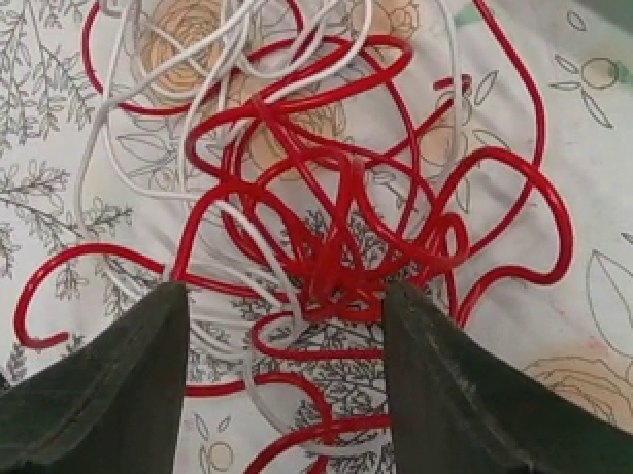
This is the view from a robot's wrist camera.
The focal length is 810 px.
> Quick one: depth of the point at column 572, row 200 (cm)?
19.9 centimeters
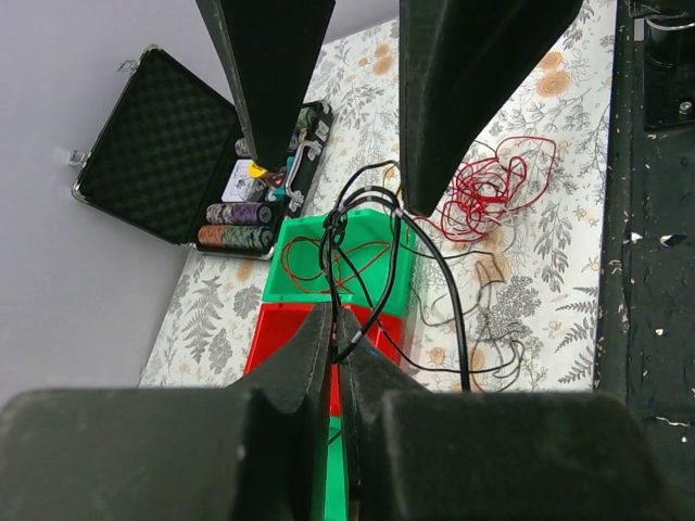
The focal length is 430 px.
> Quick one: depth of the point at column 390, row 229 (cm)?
53.1 centimeters
